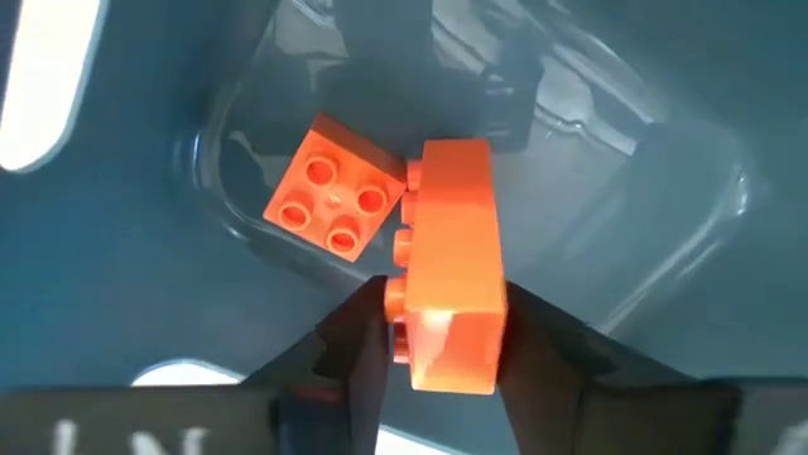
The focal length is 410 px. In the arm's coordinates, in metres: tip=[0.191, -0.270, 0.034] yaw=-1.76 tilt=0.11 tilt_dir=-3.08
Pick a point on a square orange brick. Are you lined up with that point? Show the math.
Square orange brick: at (336, 190)
Where the gripper would land: (440, 296)
Gap right in the picture ~ -0.029 m
Gap up in the picture ~ 0.022 m
Picture right, in the arm's axes = (cos(yaw), sin(yaw)) = (cos(-1.76), sin(-1.76)) = (-0.188, -0.982)
Picture up, in the arm's axes = (-sin(yaw), cos(yaw)) = (0.982, -0.188)
Move = gap right * picture right + gap up * picture up = -0.029 * (-0.188, -0.982) + 0.022 * (0.982, -0.188) = (0.027, 0.024) m
New position = tip + move = (0.191, -0.270) + (0.027, 0.024) = (0.218, -0.246) m
Length of the move = sqrt(0.027**2 + 0.024**2) = 0.036 m
Lined up (within 0.02 m)? 0.036 >= 0.02, so no
